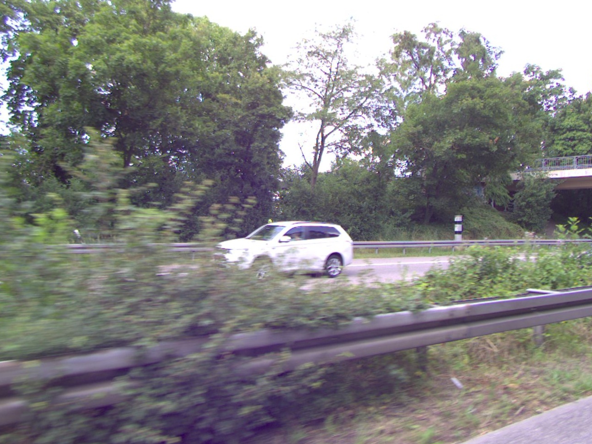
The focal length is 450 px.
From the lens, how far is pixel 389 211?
3122cm

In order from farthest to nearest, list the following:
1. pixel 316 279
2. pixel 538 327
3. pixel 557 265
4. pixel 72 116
1. pixel 72 116
2. pixel 557 265
3. pixel 538 327
4. pixel 316 279

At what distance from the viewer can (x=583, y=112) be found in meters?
45.2

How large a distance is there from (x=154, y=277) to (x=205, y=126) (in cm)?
1632

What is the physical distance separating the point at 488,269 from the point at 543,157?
46277 mm

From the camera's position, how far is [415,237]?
2506 centimetres

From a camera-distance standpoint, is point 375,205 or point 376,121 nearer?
point 376,121

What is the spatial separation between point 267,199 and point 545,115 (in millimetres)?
35816

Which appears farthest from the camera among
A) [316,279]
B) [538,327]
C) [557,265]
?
[557,265]

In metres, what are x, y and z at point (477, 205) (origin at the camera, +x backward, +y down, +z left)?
(-36.82, -1.24, -13.93)

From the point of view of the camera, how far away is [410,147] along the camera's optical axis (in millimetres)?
30570

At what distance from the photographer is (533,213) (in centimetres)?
3874

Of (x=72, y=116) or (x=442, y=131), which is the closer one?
(x=72, y=116)

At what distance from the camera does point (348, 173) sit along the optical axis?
3433 centimetres

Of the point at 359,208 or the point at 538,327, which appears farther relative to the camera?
the point at 359,208

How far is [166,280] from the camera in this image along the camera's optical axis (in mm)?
2627

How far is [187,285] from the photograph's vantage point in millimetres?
2897

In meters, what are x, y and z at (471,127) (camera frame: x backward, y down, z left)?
(-27.04, -5.24, -9.92)

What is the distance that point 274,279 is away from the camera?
10.4 feet

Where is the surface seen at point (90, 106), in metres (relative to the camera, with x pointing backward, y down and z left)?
(-15.56, -4.04, 7.46)

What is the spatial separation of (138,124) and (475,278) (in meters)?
14.4

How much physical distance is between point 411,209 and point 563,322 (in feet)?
94.1

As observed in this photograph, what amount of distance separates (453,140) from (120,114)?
1837 centimetres
